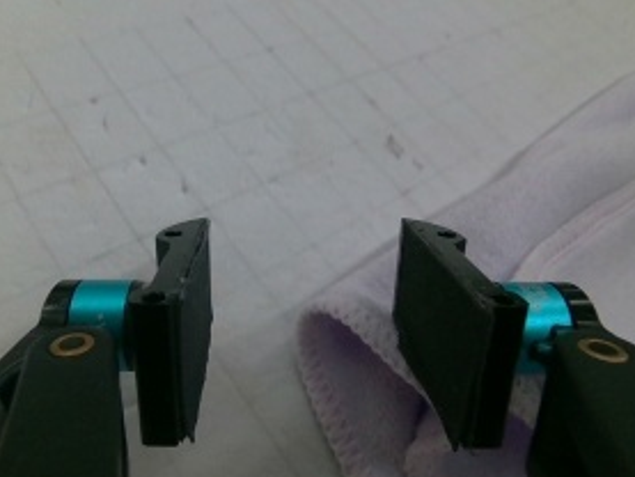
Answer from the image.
Estimate how far from the lens the towel @ (x=367, y=363) is. In cm, please. Leave out the unit.
10.1
Estimate how far from the lens the spot at (x=565, y=221) is. In cm, please. Leave out the unit.
15.1
Estimate how far from the lens the spot at (x=553, y=361) is. In cm, please. Leave out the unit.
7.2
Estimate how far from the lens the spot at (x=69, y=290) is. In cm, please. Leave out the unit.
7.4
Estimate how far from the lens the spot at (x=216, y=241) is. In cm, please. Leave out the unit.
12.7
Estimate how far from the lens the spot at (x=464, y=418) is. In cm, please. Leave out the unit.
7.4
